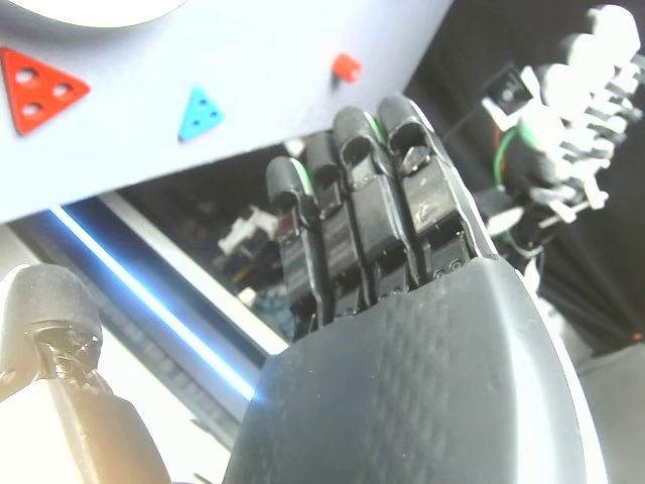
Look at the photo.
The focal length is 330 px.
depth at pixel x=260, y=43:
32.9 centimetres
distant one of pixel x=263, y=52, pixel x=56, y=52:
pixel x=263, y=52
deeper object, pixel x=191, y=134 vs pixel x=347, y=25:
pixel x=347, y=25
